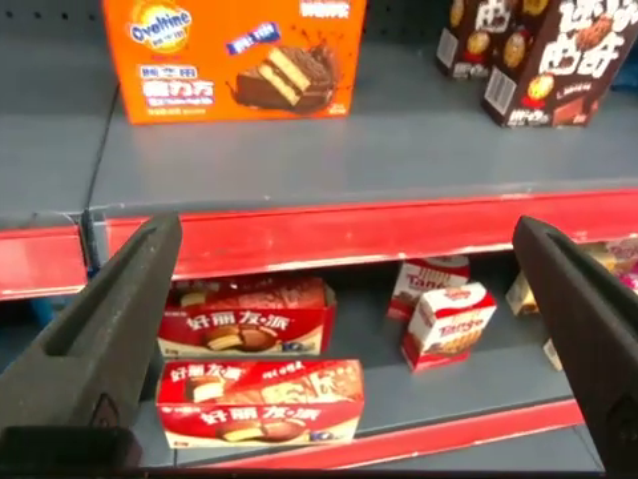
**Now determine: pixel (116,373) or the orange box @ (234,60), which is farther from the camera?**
the orange box @ (234,60)

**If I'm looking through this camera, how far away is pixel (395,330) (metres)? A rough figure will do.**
0.63 metres

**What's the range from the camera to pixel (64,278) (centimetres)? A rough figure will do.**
25 centimetres

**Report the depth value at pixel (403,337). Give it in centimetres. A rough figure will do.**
63 centimetres

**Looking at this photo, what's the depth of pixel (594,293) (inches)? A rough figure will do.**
4 inches

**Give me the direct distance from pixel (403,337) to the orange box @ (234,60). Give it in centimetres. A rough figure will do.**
46 centimetres

